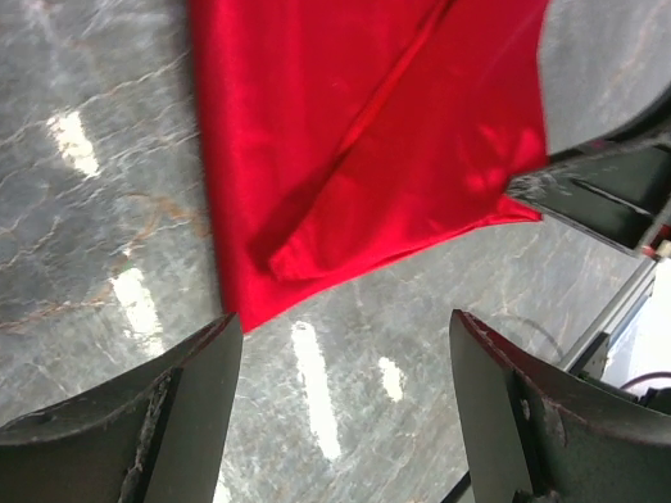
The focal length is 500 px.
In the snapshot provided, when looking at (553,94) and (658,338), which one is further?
(658,338)

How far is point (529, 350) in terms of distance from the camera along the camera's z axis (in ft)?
1.46

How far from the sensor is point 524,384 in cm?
9.0

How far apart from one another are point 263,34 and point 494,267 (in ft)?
0.79

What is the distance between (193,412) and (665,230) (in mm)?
274

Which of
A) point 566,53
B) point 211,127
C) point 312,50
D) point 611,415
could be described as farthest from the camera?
point 566,53

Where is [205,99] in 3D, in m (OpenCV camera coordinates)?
(-0.042, -0.049, 0.164)

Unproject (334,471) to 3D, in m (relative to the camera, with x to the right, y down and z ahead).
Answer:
(-0.001, 0.123, 0.277)

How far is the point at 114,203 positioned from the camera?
0.16 meters

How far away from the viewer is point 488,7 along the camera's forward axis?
9.69 inches

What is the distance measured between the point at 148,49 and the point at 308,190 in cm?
7.7

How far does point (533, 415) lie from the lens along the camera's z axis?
8.1 cm

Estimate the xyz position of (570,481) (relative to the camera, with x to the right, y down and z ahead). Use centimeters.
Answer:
(3.3, 3.2, 6.7)

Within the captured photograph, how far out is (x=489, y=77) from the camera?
0.837ft

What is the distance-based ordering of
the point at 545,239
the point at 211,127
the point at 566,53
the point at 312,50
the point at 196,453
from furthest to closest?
the point at 545,239, the point at 566,53, the point at 312,50, the point at 211,127, the point at 196,453

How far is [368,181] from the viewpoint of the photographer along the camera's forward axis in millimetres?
214

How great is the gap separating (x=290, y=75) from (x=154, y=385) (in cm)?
12.8

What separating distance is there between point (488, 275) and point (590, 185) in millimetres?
94

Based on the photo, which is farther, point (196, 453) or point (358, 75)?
point (358, 75)

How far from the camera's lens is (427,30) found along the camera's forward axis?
0.754ft

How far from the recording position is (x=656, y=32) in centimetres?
46.4

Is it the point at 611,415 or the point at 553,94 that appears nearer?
the point at 611,415

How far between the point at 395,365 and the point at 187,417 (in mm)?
206
